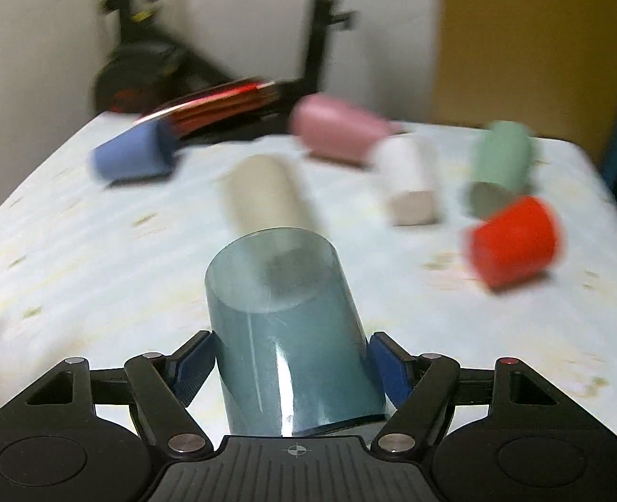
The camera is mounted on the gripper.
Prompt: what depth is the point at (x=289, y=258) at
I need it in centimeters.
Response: 13.6 centimeters

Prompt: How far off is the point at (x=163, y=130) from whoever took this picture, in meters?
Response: 0.393 meters

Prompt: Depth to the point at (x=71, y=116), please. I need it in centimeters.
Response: 98.8 centimeters

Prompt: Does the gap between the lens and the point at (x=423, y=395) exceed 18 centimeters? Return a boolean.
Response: false

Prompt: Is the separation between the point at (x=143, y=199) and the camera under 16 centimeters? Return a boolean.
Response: false

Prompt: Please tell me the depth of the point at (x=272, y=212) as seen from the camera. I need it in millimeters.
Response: 270 millimeters

